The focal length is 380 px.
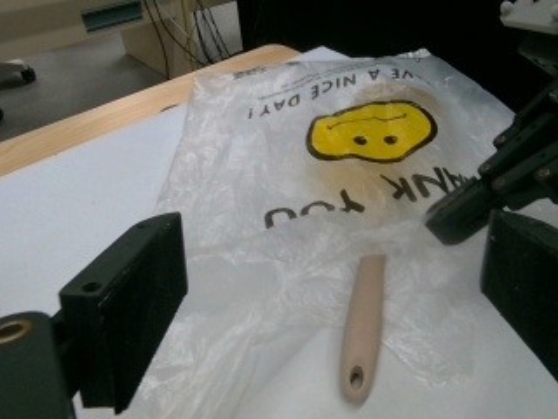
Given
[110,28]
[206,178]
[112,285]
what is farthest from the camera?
[110,28]

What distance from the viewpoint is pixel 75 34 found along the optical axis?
49.94 inches

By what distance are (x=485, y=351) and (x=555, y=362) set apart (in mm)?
185

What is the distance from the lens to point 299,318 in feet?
0.823

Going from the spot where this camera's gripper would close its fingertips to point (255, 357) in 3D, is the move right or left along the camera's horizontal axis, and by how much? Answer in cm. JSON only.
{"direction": "left", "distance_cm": 2.8}

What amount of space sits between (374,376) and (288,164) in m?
0.198

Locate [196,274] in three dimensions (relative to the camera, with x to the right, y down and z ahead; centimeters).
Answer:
(-5.9, 4.7, 27.6)

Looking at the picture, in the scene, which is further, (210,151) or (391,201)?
(210,151)

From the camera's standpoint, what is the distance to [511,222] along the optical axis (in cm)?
8.8

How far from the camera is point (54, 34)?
1229 millimetres

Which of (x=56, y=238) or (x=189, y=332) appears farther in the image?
(x=56, y=238)

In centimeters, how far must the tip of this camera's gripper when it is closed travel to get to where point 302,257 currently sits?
17.6

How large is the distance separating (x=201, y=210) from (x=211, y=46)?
5.057 ft

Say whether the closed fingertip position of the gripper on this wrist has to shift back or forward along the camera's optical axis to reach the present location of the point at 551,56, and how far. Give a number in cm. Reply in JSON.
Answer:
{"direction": "forward", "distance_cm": 5.7}

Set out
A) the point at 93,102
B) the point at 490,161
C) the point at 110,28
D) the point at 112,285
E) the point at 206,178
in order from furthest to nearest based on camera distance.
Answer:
1. the point at 93,102
2. the point at 110,28
3. the point at 206,178
4. the point at 490,161
5. the point at 112,285

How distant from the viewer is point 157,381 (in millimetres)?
224

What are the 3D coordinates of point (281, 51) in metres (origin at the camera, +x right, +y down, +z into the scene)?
(0.005, -0.252, 0.605)

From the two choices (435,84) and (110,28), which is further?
(110,28)

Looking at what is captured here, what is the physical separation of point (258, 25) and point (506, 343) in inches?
54.25

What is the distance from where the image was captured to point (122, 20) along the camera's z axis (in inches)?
52.86

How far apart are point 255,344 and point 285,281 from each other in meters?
0.050

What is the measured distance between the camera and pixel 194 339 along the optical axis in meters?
0.242

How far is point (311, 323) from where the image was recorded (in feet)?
0.814

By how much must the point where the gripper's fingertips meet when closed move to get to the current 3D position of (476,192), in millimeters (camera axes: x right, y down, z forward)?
(102, -17, 103)

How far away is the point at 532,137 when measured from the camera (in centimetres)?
20.0

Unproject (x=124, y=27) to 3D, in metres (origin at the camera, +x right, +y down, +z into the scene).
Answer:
(-0.547, -0.647, 1.358)

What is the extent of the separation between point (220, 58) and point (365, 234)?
63.76 inches
